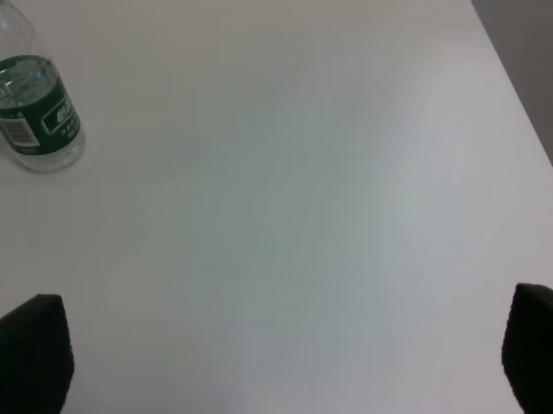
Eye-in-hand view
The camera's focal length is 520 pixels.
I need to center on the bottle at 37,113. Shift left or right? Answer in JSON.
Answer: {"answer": "left"}
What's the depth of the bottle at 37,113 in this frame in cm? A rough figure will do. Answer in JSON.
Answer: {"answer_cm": 38}
